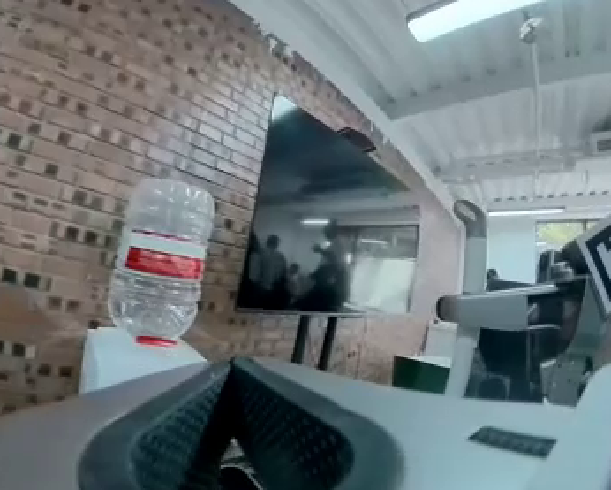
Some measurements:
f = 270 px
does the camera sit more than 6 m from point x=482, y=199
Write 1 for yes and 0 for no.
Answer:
0
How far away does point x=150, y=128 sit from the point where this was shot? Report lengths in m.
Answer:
0.87
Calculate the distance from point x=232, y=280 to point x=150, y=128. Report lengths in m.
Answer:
0.76
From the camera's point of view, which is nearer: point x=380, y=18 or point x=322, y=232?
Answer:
point x=322, y=232
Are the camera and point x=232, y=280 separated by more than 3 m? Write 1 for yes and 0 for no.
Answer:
0
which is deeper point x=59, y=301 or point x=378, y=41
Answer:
point x=378, y=41
